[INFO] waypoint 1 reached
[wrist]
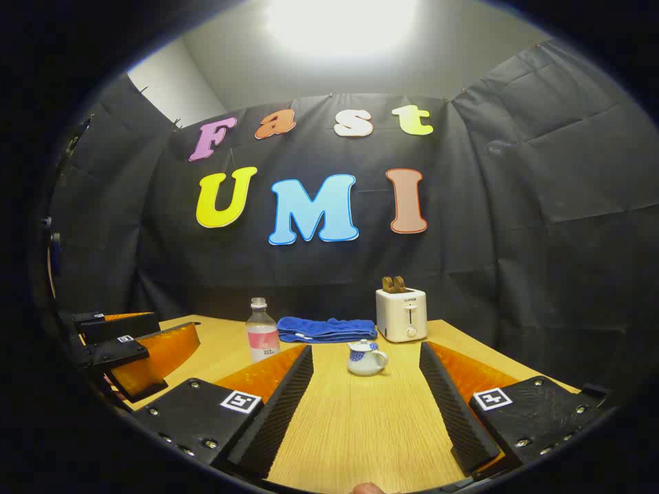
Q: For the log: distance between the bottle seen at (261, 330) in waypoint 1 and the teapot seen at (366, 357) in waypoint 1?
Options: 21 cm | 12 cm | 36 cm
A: 21 cm
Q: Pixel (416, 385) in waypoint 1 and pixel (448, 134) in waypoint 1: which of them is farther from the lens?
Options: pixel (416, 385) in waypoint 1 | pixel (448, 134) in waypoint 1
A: pixel (448, 134) in waypoint 1
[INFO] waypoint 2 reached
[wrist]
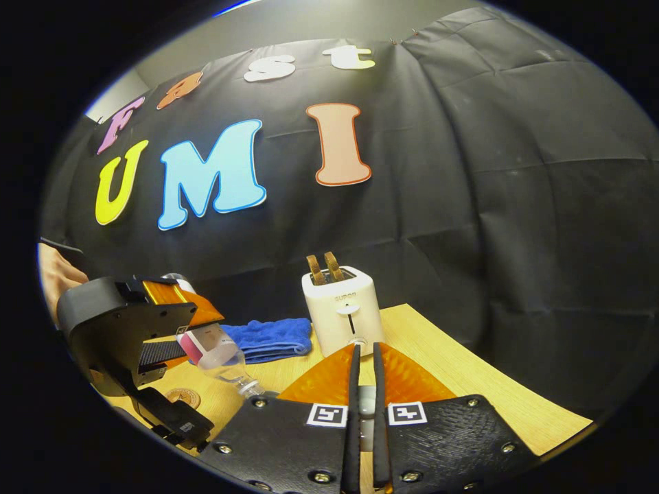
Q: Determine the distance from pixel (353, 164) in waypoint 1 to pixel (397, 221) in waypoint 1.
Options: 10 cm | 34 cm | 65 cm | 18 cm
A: 34 cm
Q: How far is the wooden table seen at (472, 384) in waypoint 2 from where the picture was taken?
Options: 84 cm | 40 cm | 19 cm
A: 19 cm
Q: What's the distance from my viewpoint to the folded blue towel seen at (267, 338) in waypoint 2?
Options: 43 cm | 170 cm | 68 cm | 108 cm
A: 43 cm
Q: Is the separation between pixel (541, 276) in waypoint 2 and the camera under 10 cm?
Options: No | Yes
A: No
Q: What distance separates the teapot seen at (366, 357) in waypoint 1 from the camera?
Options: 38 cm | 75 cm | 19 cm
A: 38 cm
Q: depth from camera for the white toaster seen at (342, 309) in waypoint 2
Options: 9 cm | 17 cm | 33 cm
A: 33 cm
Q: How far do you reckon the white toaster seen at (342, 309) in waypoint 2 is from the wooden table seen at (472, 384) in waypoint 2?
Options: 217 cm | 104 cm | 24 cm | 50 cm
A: 24 cm
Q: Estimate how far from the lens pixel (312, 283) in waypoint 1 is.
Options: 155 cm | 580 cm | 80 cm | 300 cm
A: 80 cm
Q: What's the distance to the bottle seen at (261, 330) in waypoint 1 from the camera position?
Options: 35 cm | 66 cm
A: 35 cm
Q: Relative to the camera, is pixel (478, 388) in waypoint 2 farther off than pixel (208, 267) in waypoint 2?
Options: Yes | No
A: No
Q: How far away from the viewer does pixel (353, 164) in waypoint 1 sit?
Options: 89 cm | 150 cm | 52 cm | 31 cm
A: 89 cm
